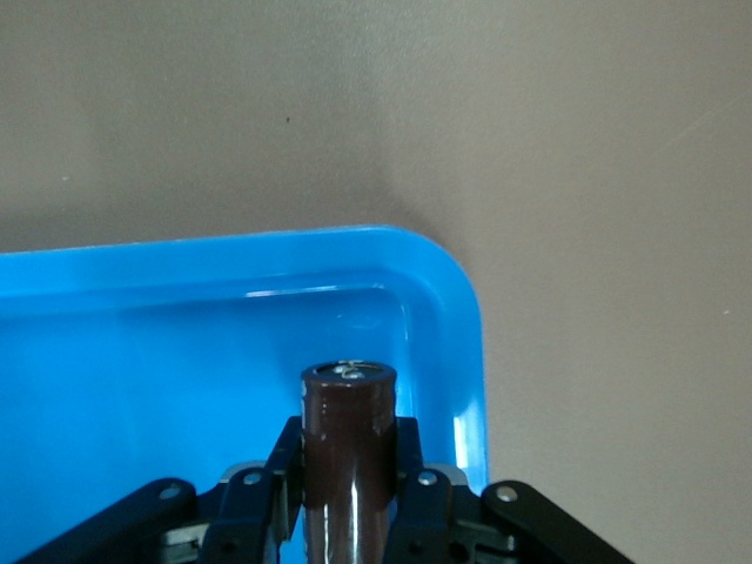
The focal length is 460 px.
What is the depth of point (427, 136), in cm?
17.6
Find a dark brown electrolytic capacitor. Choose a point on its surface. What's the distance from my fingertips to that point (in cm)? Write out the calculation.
Where the fingertips would meet: pixel (351, 459), depth ≈ 16.4 cm
Dark brown electrolytic capacitor: pixel (348, 394), depth ≈ 12.7 cm
Forward = object depth - fingertip depth = 12.7 - 16.4 = -3.7 cm
Right of the fingertips ≈ 0.2 cm
Down from the fingertips ≈ -3.2 cm
Straight-line distance = sqrt(forward^2 + right^2 + down^2) = sqrt((-3.7)^2 + 0.2^2 + (-3.2)^2) = 4.9 cm
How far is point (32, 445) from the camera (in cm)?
18.5
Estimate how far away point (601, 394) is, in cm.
19.1
